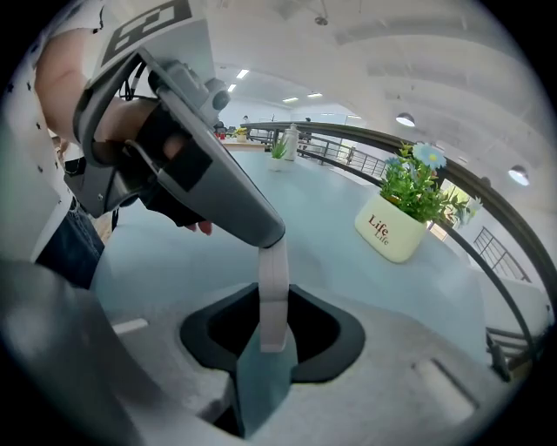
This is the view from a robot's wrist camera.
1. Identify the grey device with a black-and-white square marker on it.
It is a hand-held gripper.
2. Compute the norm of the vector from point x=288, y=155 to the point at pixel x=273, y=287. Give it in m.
0.70 meters
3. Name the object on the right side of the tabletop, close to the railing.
a potted plant with flowers
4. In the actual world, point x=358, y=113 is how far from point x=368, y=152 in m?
1.53 meters
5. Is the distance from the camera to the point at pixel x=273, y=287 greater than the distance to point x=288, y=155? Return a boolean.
false
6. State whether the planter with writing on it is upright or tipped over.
The planter is standing upright on the table.
